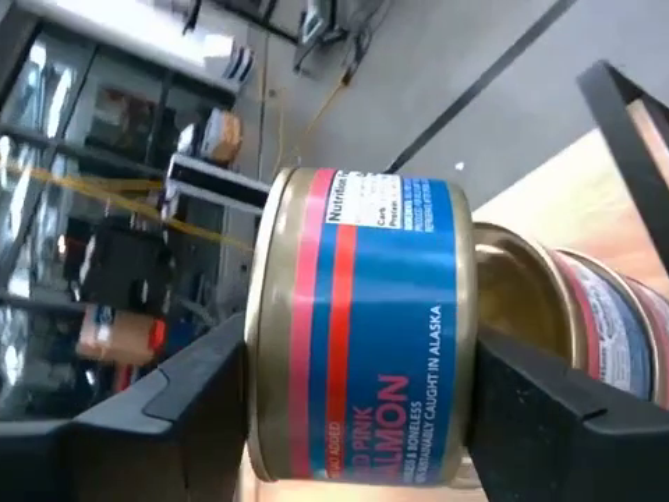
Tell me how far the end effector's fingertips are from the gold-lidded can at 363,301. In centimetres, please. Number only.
2.6
